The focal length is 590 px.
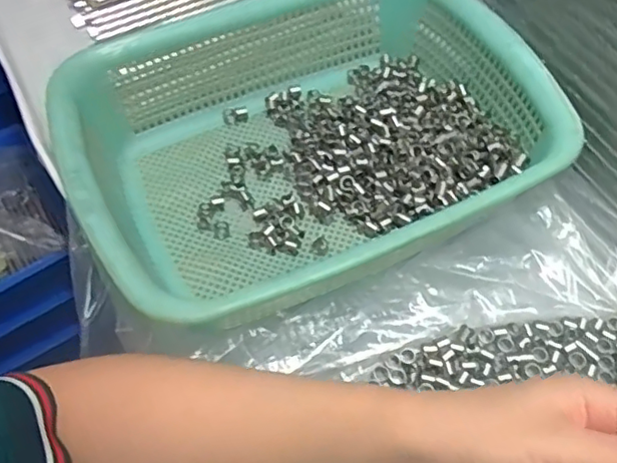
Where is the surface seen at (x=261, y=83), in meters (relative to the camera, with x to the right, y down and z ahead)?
(-0.034, -0.113, 0.472)

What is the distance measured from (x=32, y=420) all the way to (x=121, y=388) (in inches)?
1.68

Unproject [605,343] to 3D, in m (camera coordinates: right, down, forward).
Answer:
(0.186, 0.070, 0.352)

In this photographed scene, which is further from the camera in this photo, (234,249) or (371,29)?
(371,29)

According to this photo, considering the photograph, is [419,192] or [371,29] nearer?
[419,192]

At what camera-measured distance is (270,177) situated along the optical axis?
16.95 inches

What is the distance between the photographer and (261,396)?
0.965 feet

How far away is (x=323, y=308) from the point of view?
376mm

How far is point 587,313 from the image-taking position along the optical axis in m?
0.363

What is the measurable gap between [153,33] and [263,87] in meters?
0.093

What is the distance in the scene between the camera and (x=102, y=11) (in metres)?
0.541

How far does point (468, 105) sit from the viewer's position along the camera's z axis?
439mm

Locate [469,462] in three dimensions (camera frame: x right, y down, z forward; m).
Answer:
(0.070, 0.100, 0.242)

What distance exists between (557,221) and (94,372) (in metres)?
0.313

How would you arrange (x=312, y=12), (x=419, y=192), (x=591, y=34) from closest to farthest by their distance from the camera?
(x=591, y=34), (x=419, y=192), (x=312, y=12)

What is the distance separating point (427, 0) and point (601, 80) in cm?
15.1

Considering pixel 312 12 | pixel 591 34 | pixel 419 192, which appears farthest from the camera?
pixel 312 12

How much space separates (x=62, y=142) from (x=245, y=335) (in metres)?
0.156

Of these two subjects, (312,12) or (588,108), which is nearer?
(588,108)

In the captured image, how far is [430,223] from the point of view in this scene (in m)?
0.324

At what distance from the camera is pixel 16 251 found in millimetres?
923

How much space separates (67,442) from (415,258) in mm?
232

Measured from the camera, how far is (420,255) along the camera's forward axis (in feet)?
1.285
